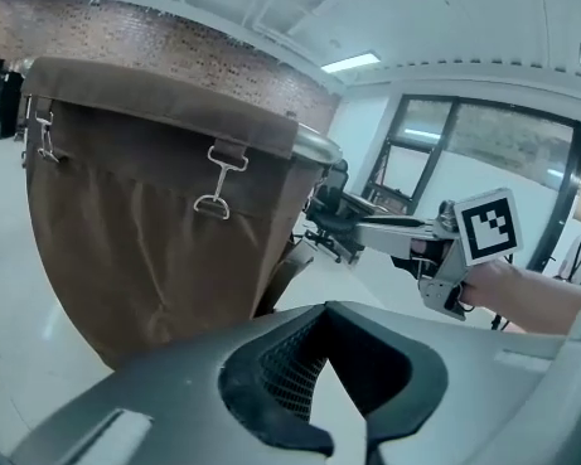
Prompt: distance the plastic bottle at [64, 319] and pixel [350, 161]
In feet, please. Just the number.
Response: Can't see any plastic bottle

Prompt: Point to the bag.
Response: [150, 229]

